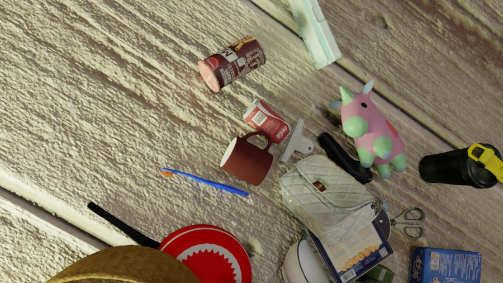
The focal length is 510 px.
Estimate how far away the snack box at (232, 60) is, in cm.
103.9
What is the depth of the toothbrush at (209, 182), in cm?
102.7
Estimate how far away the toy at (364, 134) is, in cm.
112.5
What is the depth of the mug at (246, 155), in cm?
103.3
